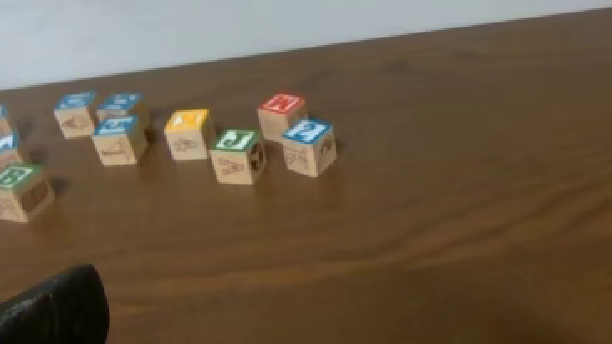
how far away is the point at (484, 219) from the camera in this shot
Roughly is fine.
Approximately 34 cm.
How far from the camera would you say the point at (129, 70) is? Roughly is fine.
Approximately 63 cm.
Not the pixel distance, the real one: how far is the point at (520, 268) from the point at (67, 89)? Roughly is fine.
Approximately 52 cm.
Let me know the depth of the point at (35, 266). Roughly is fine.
Approximately 39 cm.
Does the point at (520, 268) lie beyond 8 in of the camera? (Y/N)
Y.
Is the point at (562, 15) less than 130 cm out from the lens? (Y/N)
Y.
